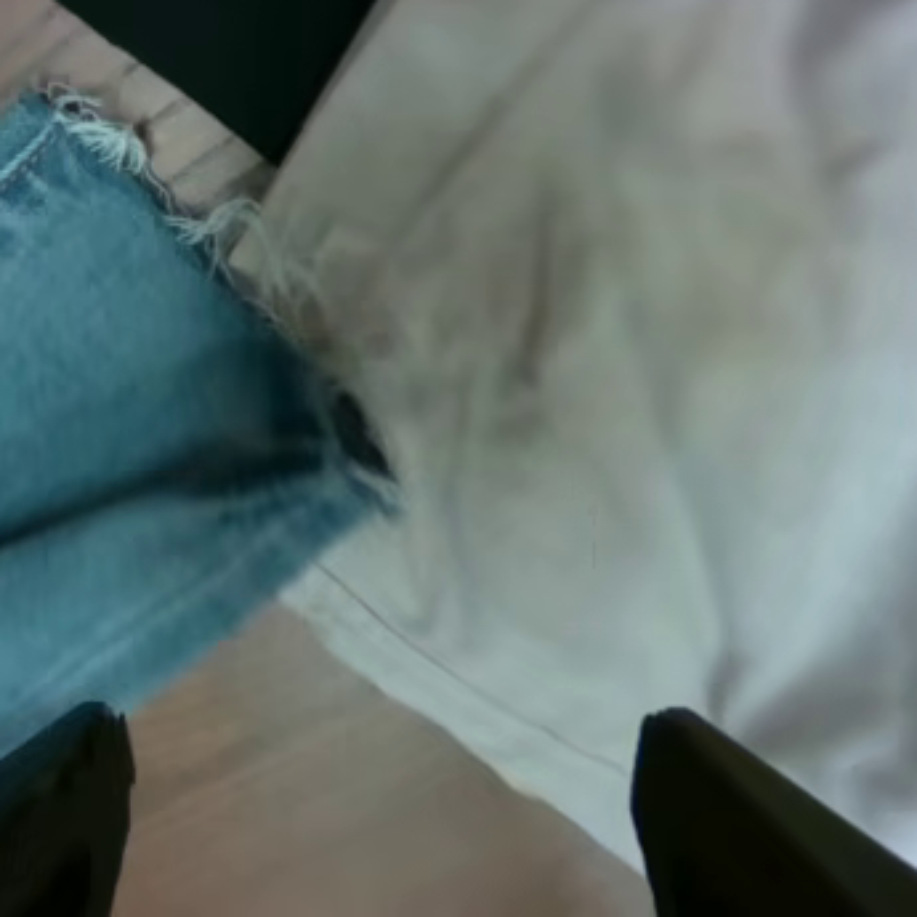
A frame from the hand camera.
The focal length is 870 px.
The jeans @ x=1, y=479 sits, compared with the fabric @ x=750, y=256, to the left in the photo.
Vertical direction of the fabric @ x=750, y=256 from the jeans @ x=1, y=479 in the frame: up
